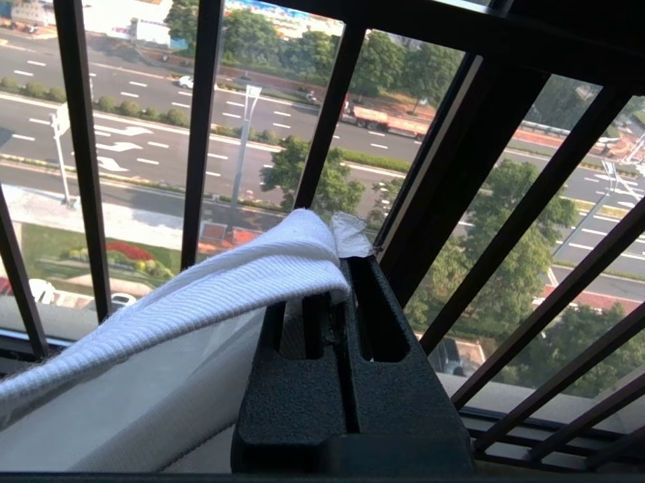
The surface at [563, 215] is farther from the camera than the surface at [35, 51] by 142 mm.
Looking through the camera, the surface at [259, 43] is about 358 mm away.
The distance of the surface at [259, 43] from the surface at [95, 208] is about 252 mm.
